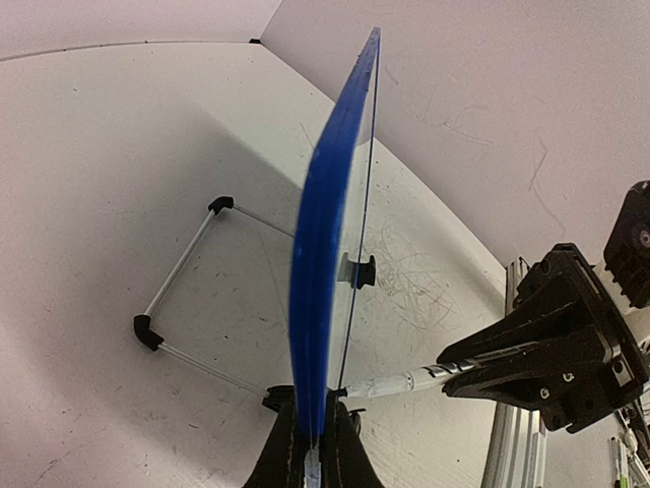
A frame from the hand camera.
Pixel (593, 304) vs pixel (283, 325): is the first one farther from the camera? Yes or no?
no
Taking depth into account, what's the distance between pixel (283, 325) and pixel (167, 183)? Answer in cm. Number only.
16.6
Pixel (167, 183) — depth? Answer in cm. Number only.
29.7
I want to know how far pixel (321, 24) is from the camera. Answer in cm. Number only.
63.8
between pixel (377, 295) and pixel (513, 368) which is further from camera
pixel (377, 295)
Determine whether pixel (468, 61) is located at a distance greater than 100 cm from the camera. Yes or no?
no
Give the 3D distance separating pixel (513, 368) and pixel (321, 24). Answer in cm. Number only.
72.3
